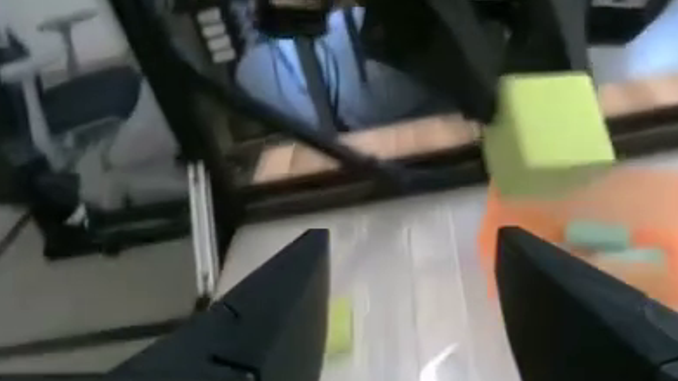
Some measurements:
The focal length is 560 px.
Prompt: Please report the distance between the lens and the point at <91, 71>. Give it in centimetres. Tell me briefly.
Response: Estimated at 257.9 centimetres.

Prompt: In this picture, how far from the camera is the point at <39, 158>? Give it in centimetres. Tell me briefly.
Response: 75.6 centimetres from the camera.

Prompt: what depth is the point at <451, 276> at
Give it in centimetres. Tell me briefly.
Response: Roughly 58.4 centimetres.

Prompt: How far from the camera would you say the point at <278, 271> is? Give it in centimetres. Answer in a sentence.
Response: The point at <278, 271> sits about 8.6 centimetres away.

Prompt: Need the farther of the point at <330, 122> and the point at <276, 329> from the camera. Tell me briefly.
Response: Probably the point at <330, 122>.

